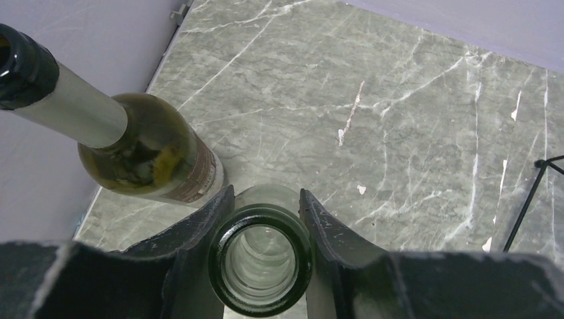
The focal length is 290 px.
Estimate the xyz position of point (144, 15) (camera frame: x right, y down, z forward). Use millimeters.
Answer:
(-187, -200, 390)

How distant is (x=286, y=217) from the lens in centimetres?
10.3

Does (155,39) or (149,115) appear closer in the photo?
(149,115)

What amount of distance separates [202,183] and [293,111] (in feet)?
0.62

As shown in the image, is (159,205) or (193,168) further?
(159,205)

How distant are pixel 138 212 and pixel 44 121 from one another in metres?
0.28

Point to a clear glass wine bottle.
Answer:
[261,270]

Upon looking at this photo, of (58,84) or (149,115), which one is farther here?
(149,115)

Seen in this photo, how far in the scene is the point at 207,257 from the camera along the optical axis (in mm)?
87

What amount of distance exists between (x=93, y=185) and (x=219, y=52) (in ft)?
0.83

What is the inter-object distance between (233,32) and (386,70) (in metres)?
0.23

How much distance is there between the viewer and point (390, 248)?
14.45 inches

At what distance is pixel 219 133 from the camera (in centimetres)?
39.4

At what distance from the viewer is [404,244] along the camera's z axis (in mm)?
368

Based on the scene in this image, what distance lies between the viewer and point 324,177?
38.5 cm

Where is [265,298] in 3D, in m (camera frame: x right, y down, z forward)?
(-0.005, 0.048, 0.099)

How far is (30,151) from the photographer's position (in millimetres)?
290

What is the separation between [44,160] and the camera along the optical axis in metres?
0.31
